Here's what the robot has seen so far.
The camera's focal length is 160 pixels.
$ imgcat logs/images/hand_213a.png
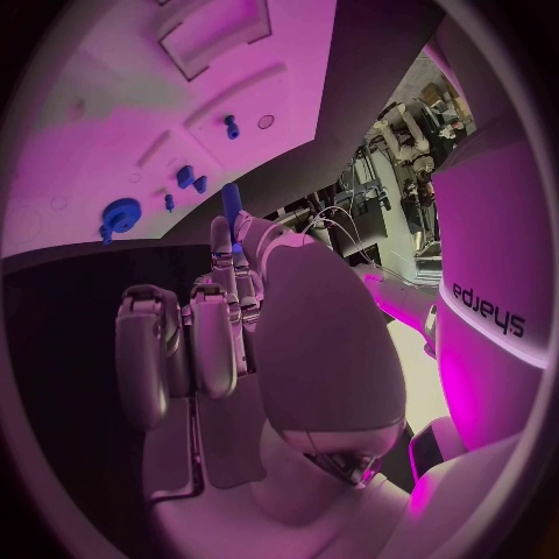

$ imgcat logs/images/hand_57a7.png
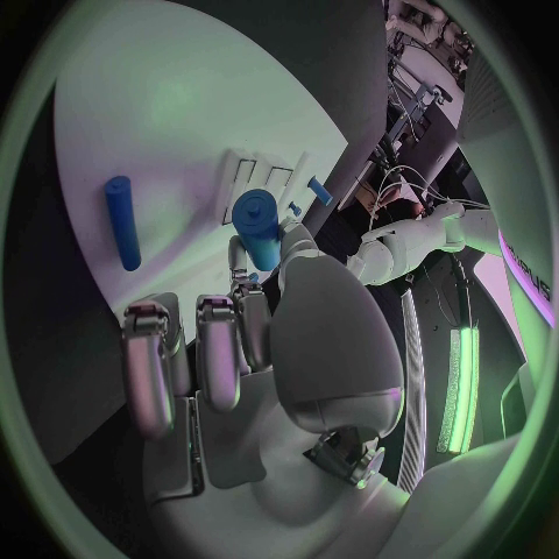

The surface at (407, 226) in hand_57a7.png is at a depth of 12.1 in.
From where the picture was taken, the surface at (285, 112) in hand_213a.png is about 6.3 in away.
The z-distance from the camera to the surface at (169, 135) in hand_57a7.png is 2.4 in.
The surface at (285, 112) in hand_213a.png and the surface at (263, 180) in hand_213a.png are 7.4 in apart.
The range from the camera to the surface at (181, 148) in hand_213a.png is 5.5 in.
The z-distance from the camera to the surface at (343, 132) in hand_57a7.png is 8.6 in.
